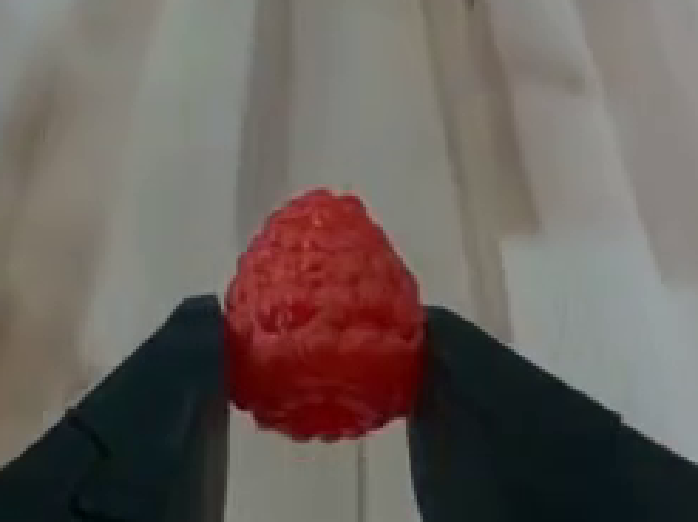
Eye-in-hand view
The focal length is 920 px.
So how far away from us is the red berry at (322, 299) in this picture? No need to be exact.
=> Depth: 9 cm.
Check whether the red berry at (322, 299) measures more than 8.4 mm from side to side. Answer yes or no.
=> yes
